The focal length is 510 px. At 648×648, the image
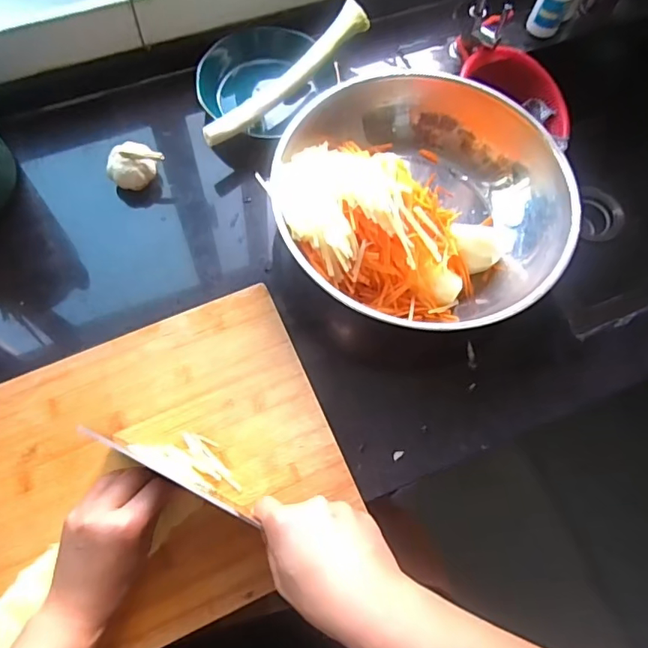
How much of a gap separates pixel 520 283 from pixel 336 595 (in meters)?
0.385

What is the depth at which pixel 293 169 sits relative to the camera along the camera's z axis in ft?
1.743

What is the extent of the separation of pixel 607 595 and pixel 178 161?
179.3 cm

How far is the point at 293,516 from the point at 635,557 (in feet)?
5.395

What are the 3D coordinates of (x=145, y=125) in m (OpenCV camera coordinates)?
(-0.233, -0.258, 0.654)

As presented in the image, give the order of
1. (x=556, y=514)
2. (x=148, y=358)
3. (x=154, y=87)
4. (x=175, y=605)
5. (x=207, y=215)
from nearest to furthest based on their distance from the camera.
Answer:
(x=175, y=605)
(x=148, y=358)
(x=207, y=215)
(x=154, y=87)
(x=556, y=514)

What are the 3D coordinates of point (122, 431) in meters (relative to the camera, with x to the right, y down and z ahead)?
(-0.187, 0.100, 0.461)

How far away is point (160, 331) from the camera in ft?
1.655

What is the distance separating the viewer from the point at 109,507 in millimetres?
369

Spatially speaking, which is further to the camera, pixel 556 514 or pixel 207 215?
pixel 556 514

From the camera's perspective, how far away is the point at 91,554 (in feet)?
1.165

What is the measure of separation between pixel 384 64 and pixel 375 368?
1.353ft

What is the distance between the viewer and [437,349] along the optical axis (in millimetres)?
601

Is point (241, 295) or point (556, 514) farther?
point (556, 514)

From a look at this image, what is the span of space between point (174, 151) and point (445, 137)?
0.328 meters

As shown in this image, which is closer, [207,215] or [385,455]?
[385,455]

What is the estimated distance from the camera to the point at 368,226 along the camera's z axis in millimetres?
498

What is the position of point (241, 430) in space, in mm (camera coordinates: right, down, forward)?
(-78, 100, 476)

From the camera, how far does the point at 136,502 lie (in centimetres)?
37.5

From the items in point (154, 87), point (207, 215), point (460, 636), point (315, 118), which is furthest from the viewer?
point (154, 87)

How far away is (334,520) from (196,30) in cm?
61.7

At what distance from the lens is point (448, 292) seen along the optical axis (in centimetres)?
53.9

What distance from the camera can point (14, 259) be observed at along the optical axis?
56.7 centimetres
